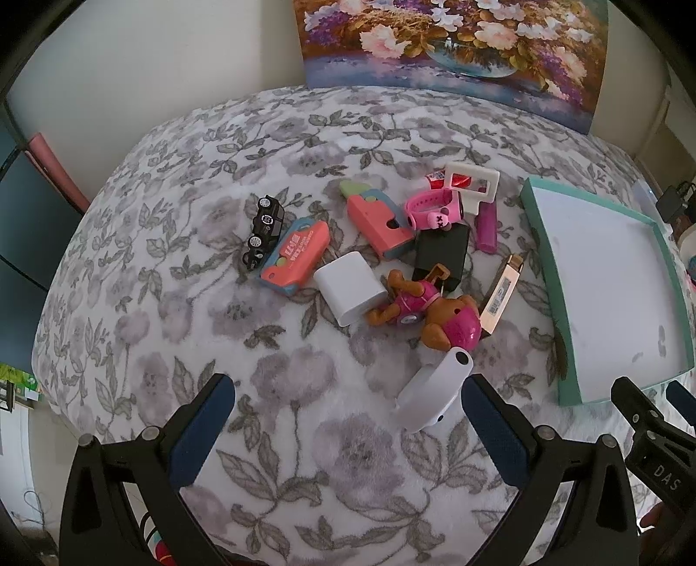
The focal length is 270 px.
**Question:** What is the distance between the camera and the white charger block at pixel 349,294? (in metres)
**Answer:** about 0.190 metres

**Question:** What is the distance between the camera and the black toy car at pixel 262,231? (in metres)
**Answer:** about 0.221 metres

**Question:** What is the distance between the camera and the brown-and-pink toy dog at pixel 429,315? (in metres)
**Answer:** about 0.176 metres

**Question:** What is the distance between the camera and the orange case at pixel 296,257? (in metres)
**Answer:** about 0.214 metres

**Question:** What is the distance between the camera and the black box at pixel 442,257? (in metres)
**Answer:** about 0.195 metres

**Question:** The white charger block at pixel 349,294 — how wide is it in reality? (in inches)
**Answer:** about 1.6 inches

